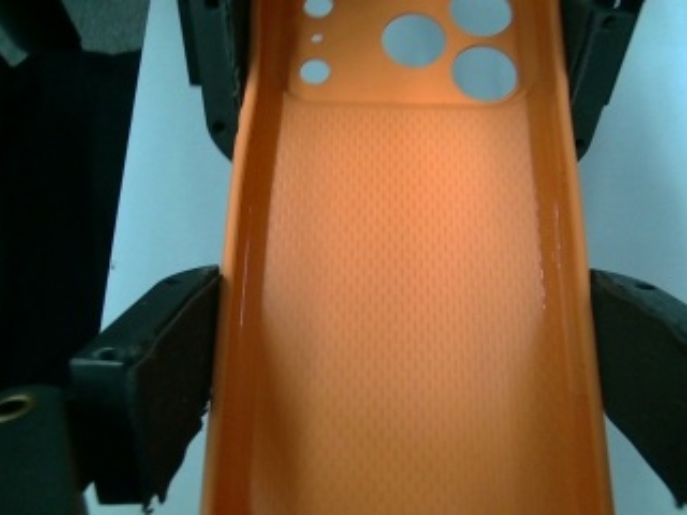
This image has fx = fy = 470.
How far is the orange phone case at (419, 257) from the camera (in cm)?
8.7
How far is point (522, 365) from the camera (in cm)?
8.8
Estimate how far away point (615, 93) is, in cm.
22.5
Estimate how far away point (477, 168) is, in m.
0.098
